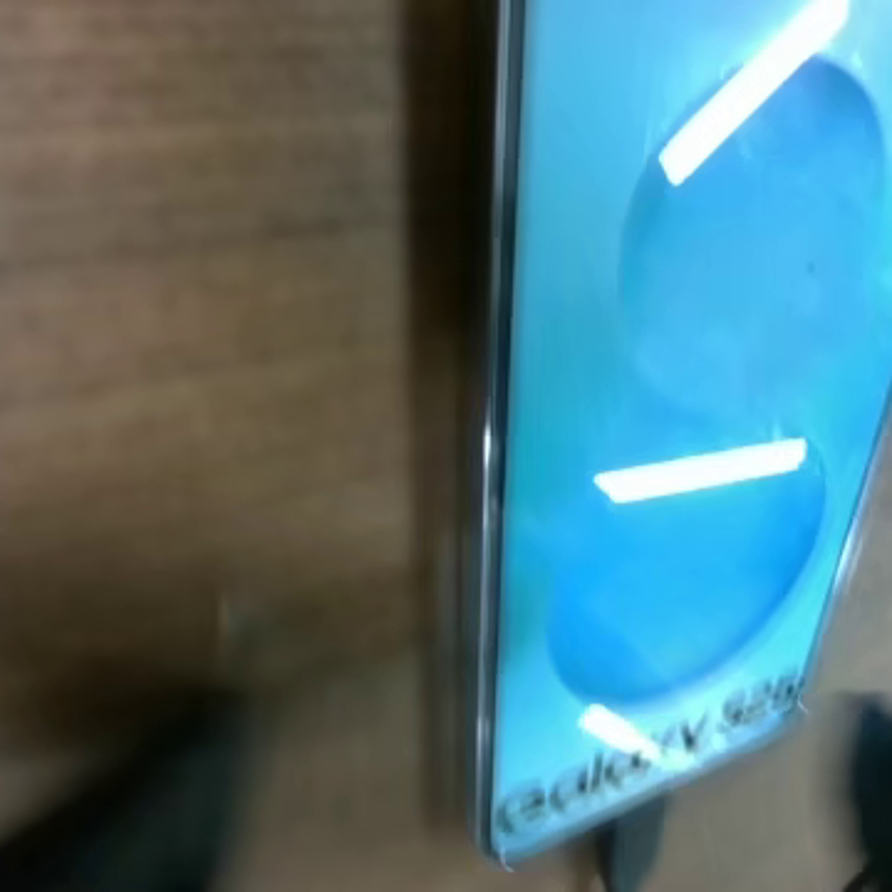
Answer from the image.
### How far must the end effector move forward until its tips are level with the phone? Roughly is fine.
~2 cm

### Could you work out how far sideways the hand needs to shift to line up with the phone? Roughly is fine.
2 cm right

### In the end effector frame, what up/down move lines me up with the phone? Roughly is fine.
6 cm up

